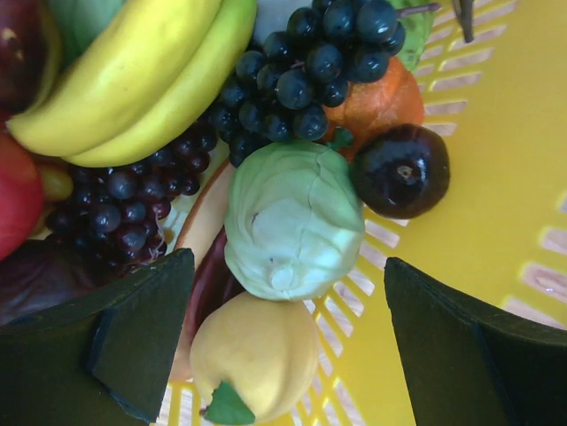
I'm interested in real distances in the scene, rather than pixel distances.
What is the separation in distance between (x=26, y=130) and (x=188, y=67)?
3.33 inches

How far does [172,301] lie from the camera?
12.3cm

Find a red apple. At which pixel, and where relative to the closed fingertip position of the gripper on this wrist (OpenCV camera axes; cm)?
(13, 191), offset (-13.3, -3.1, 1.6)

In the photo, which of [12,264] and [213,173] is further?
[213,173]

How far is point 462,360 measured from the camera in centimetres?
8.0

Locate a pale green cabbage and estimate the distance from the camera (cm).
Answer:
(292, 222), 17.5 cm

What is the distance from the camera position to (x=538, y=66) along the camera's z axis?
166mm

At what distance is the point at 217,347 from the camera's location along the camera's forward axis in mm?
195

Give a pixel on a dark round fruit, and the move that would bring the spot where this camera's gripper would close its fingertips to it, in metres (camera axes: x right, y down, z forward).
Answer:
(403,170), offset (0.058, -0.041, 0.024)

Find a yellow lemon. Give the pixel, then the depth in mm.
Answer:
(255, 353), 188 mm

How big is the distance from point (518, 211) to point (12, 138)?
244 mm

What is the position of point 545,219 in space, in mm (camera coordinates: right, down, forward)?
(102, 1, 136)

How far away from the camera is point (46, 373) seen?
0.061 meters

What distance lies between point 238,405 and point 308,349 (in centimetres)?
4.8

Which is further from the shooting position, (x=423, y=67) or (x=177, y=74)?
(x=423, y=67)

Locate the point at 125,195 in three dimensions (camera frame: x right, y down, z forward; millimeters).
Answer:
(-105, -13, 221)

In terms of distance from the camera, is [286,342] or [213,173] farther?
[213,173]

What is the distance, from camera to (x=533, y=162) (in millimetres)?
149

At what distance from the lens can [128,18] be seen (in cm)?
15.3

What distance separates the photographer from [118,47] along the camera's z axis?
0.502 feet

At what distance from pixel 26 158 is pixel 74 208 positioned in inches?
2.33
